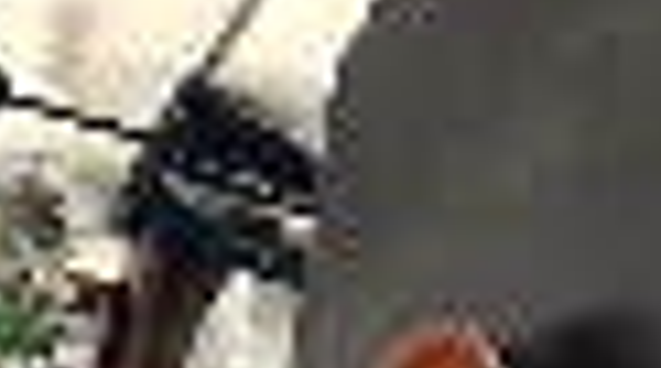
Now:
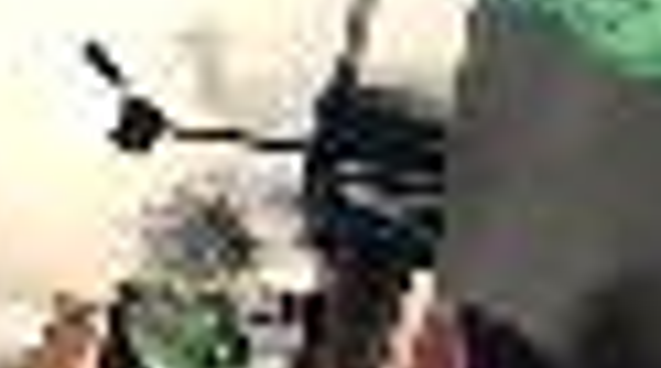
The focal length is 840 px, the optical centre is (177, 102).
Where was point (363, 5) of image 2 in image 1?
[246, 10]
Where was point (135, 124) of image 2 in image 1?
out of view
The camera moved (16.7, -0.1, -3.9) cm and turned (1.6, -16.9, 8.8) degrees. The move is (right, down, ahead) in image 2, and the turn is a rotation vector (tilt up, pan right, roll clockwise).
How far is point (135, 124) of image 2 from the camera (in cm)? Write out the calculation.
In image 1: out of view, so can't triangulate
Depth by eye ~ 146.5 cm
